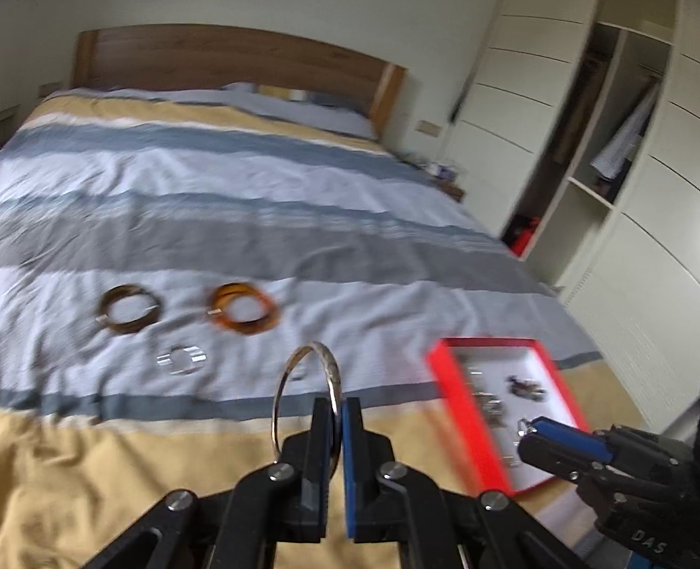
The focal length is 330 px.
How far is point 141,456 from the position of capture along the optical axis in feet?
0.629

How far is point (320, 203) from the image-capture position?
67.9 cm

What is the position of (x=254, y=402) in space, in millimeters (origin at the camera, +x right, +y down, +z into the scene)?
(-87, 106, 277)

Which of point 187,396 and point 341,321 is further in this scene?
point 341,321

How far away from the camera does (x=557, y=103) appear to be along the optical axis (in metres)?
1.227

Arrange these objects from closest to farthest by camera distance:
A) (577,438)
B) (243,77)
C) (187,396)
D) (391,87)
(577,438) → (187,396) → (243,77) → (391,87)

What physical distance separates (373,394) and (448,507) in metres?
0.268

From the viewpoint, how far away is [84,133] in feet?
2.479

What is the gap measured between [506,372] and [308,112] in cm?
142.8

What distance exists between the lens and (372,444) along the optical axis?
0.291 ft

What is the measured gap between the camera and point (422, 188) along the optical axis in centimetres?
106.7

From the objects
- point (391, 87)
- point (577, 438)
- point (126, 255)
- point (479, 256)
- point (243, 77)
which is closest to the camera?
point (577, 438)

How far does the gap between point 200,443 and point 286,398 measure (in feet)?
0.310

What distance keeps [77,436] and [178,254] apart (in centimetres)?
27.9

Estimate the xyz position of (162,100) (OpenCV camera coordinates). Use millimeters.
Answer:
(-774, -810, 1072)

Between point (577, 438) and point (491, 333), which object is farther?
point (491, 333)

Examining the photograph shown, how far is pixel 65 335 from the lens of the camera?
0.238 meters

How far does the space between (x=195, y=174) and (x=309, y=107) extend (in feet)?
3.283

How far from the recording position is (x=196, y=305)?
0.345m

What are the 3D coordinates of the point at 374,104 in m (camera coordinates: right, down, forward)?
(0.151, -1.052, 1.710)

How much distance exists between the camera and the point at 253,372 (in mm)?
305

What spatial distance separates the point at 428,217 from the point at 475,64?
5.603 ft

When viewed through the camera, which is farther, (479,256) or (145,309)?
(479,256)
